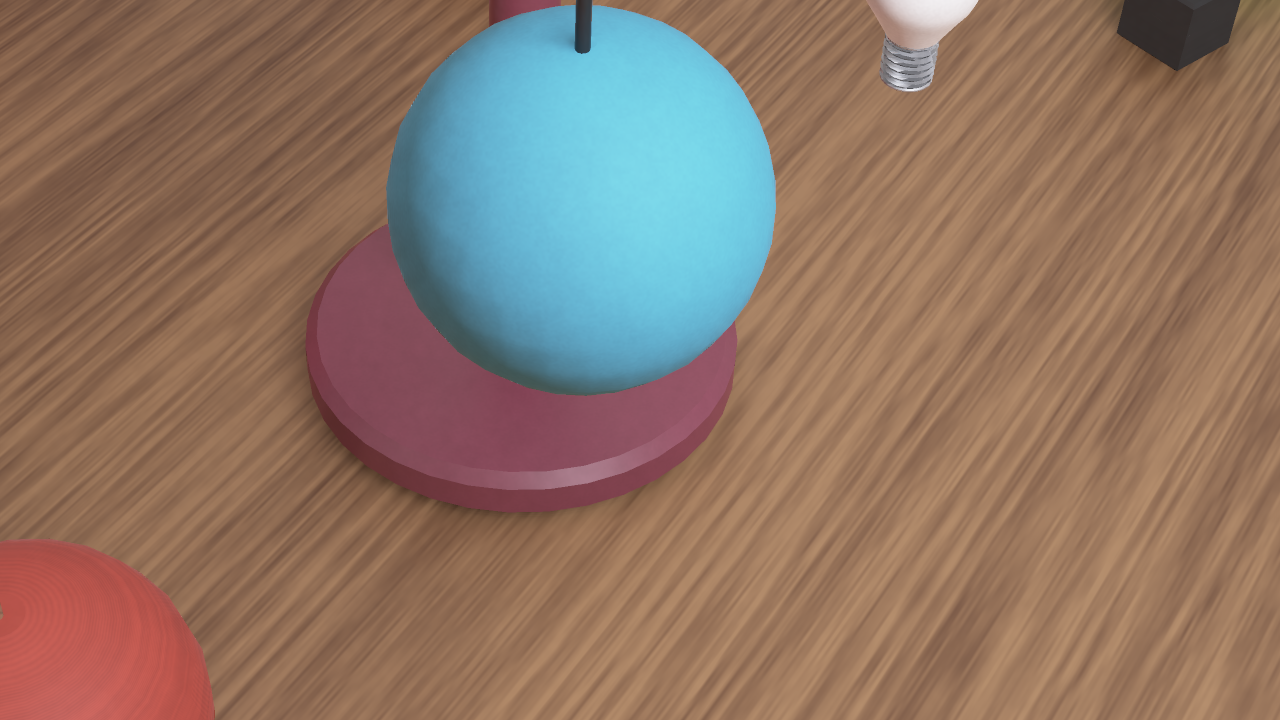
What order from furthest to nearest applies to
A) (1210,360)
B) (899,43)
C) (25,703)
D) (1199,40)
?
(1199,40) → (1210,360) → (899,43) → (25,703)

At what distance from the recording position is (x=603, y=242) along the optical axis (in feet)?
1.10

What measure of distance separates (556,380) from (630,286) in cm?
2.5

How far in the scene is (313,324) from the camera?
536mm

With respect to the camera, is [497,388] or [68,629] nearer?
[68,629]

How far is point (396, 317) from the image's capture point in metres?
0.54

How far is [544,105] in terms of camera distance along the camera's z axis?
1.100ft

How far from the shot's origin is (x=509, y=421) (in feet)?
1.69

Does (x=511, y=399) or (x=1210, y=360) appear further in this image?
(x=1210, y=360)

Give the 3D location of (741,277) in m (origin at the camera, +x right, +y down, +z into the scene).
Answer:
(0.017, -0.014, 0.352)

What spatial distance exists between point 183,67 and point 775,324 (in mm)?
200

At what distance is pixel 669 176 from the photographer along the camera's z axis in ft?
1.10

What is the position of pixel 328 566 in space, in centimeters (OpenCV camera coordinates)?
(-7.3, 4.8, 49.7)

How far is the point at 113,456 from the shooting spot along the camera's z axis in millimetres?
519

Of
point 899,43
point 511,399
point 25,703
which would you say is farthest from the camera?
point 511,399

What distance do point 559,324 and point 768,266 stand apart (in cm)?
24.4

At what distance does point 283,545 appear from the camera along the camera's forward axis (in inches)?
19.72

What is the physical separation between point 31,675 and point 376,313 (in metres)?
0.17

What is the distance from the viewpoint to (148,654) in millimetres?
405

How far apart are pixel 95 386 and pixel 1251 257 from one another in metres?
0.31

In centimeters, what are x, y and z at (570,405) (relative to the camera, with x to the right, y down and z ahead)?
(-1.7, 1.1, 51.8)

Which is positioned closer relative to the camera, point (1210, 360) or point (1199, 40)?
point (1210, 360)
